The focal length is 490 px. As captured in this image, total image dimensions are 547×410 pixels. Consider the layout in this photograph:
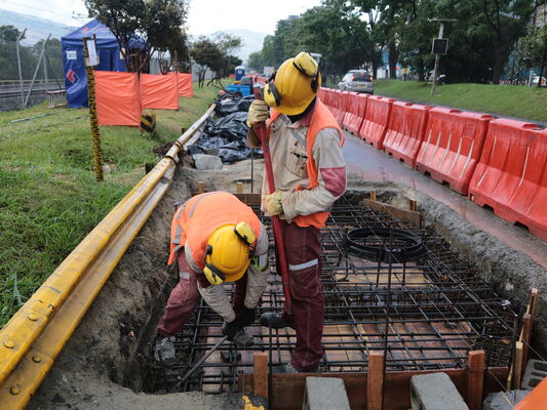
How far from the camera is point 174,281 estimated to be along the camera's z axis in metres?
4.87

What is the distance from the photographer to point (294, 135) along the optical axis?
10.4 feet

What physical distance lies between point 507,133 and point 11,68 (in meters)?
19.0

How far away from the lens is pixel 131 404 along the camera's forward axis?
2483 millimetres

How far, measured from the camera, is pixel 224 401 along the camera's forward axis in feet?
8.66

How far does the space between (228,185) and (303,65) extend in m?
4.97

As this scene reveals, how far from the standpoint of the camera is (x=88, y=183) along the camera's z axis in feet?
18.6

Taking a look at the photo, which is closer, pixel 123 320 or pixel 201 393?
pixel 201 393

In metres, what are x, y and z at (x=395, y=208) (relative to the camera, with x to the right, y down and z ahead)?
(1.59, 0.05, 6.41)

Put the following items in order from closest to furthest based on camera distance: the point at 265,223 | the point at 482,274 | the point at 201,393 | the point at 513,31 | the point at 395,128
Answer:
the point at 201,393
the point at 482,274
the point at 265,223
the point at 395,128
the point at 513,31

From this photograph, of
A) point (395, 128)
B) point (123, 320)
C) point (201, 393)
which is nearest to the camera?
point (201, 393)

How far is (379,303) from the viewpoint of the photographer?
14.3ft

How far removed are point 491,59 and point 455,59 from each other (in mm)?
3007

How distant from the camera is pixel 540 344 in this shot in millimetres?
3750

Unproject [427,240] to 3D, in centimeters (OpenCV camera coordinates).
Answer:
(176, 40, 561)

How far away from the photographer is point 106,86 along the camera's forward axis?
485 inches

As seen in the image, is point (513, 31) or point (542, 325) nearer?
point (542, 325)

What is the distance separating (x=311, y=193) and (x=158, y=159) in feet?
21.0

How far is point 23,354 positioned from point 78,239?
6.10 feet

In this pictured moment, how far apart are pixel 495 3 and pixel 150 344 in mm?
33134

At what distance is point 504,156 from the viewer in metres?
5.90

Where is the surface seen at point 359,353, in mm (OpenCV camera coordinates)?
(662, 1139, 3777)

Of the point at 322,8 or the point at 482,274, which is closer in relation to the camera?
the point at 482,274
